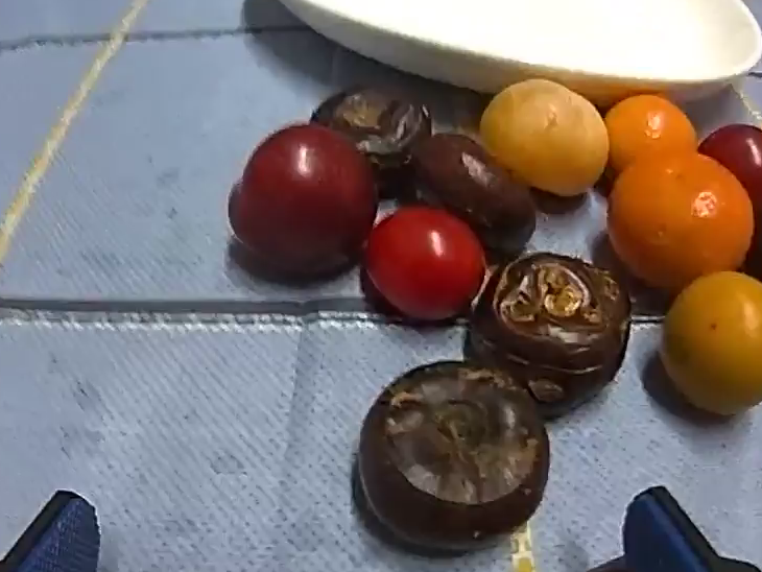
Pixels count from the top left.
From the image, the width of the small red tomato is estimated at 3.2 centimeters.
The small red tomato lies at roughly 16.0 centimeters from the camera.
